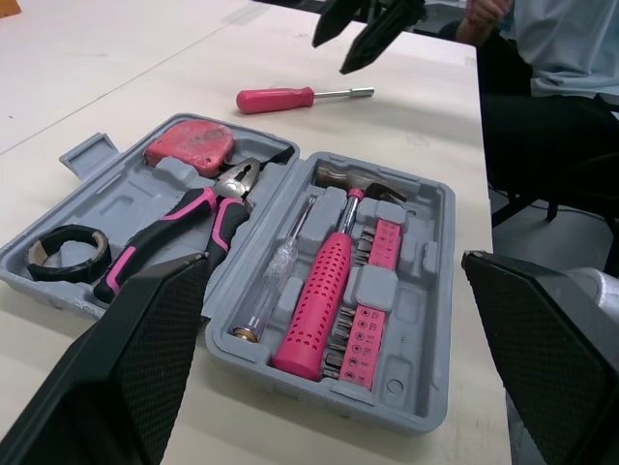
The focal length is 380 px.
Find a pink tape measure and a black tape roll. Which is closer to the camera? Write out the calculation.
Pink tape measure: pixel (189, 147), depth ≈ 29.9 cm
Black tape roll: pixel (58, 271), depth ≈ 20.5 cm
Depths: 20.5 < 29.9
Closer to the camera: black tape roll
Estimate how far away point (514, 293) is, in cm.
7.9
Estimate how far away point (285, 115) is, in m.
0.40
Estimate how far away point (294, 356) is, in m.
0.18
